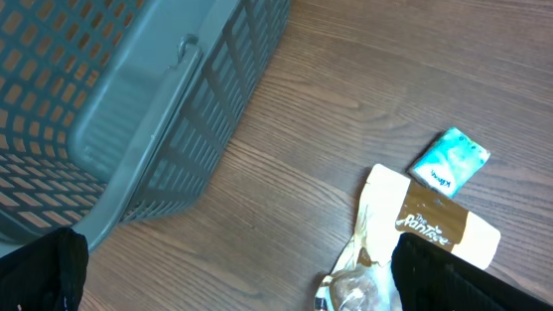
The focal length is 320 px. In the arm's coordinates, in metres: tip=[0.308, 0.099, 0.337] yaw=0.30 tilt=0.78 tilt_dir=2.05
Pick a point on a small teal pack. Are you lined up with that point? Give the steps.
Small teal pack: at (455, 157)
Where the gripper would land if it went straight down: (279, 238)
Gap right in the image ≈ 0.210 m
Gap up in the image ≈ 0.093 m
Image right, in the arm's axes = (cos(yaw), sin(yaw)) = (cos(0.30), sin(0.30)) = (0.955, 0.296)
Image up, in the arm's axes = (-sin(yaw), cos(yaw)) = (-0.296, 0.955)
Move = gap right × image right + gap up × image up = 0.210 × (0.955, 0.296) + 0.093 × (-0.296, 0.955) = (0.173, 0.151) m
Goal = tip + move = (0.308, 0.099) + (0.173, 0.151) = (0.481, 0.250) m
Length of the move = √(0.173² + 0.151²) = 0.230 m
Lined up (within 0.02 m)? 0.230 ≥ 0.02, so no
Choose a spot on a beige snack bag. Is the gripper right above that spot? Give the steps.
Beige snack bag: at (401, 208)
Where the gripper would land if it went straight down: (279, 238)
Gap right in the image ≈ 0.138 m
Gap up in the image ≈ 0.034 m
Image right, in the arm's axes = (cos(yaw), sin(yaw)) = (cos(0.30), sin(0.30)) = (0.955, 0.296)
Image up, in the arm's axes = (-sin(yaw), cos(yaw)) = (-0.296, 0.955)
Move = gap right × image right + gap up × image up = 0.138 × (0.955, 0.296) + 0.034 × (-0.296, 0.955) = (0.122, 0.073) m
Goal = tip + move = (0.308, 0.099) + (0.122, 0.073) = (0.430, 0.172) m
Length of the move = √(0.122² + 0.073²) = 0.142 m
Lined up (within 0.02 m)? 0.142 ≥ 0.02, so no
